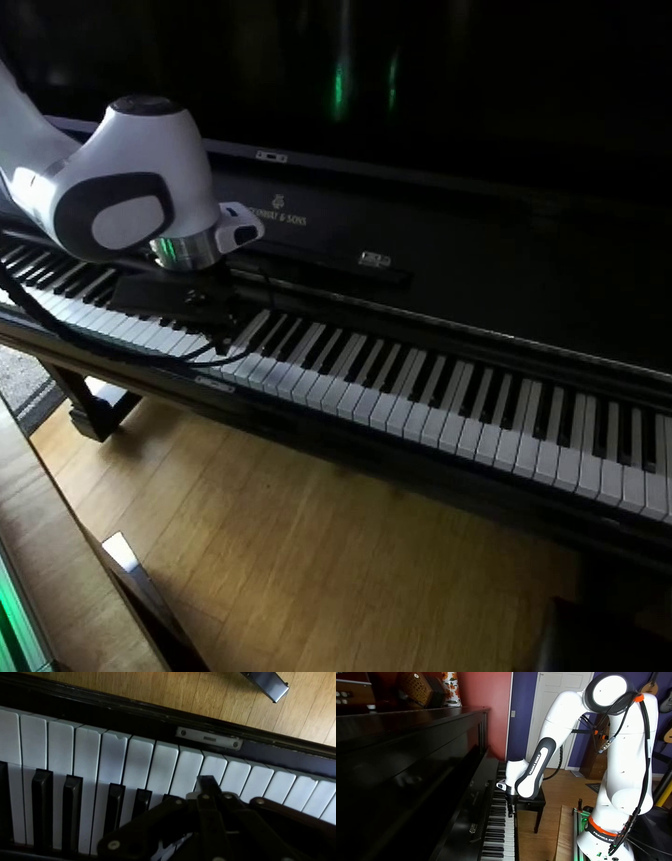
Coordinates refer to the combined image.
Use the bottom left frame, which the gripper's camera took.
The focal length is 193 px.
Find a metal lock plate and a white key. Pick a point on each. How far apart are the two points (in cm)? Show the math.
Metal lock plate: at (208, 738), depth ≈ 19.4 cm
White key: at (213, 763), depth ≈ 18.2 cm
Offset in the image plane ≈ 2.6 cm
Depth offset = 19.4 − 18.2 = 1.2 cm
Total distance = √(offset in the image plane² + depth offset²) = √(2.6² + 1.2²) = 2.9 cm
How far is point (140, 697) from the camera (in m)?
0.83
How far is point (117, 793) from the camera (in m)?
0.18
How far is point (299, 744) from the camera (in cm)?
21.4
